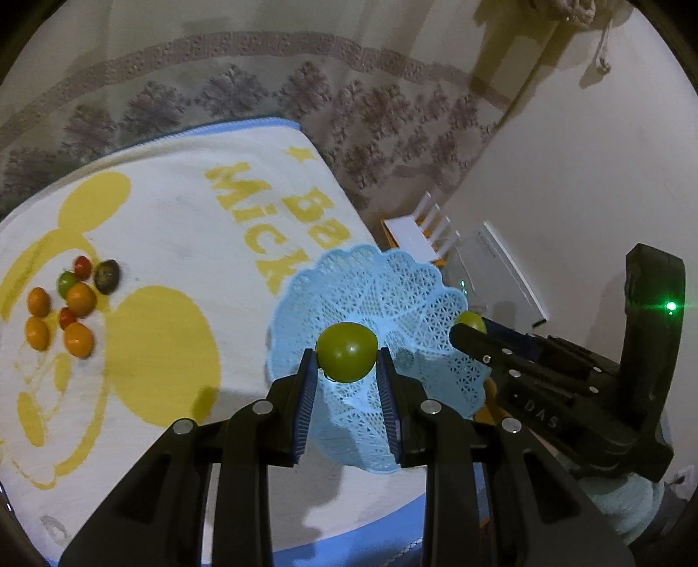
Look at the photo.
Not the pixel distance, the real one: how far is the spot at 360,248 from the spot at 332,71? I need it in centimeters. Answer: 43.4 cm
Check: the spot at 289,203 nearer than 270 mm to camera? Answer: no
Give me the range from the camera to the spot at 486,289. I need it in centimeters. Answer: 92.8 cm
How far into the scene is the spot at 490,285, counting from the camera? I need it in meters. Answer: 0.906 m
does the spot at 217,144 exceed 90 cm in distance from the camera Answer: no
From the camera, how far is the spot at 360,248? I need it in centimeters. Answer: 26.7 cm
